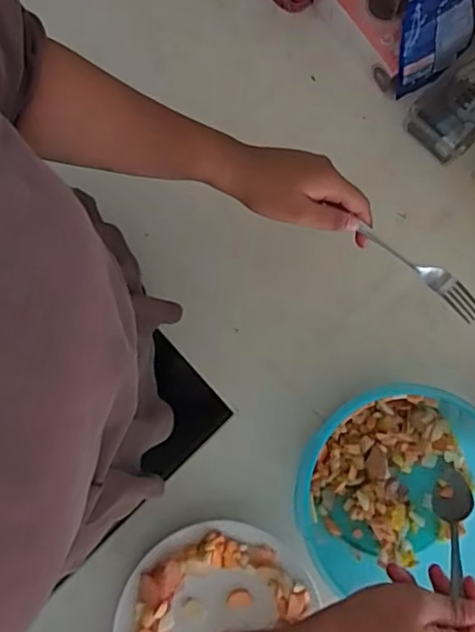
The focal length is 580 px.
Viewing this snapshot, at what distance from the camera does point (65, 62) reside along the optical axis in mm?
447

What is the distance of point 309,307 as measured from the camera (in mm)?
671

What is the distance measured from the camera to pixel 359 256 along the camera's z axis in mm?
658

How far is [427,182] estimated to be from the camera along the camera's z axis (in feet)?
2.17

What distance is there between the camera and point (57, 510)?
284mm

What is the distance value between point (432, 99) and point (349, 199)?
23.1 centimetres

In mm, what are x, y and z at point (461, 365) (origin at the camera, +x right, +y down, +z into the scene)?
(249, 48, 637)

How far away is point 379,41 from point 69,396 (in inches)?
20.90

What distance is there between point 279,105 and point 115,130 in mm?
295

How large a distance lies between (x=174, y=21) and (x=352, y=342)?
1.493 feet

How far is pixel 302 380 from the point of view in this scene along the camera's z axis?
666 mm

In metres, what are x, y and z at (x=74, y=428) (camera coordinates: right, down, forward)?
(-0.075, 0.048, 0.297)

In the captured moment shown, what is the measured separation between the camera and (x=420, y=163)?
0.66 meters

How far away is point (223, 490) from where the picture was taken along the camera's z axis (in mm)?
666

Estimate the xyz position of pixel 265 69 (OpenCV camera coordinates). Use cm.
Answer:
(3.7, -31.5, 68.4)

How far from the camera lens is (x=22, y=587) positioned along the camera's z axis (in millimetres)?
275
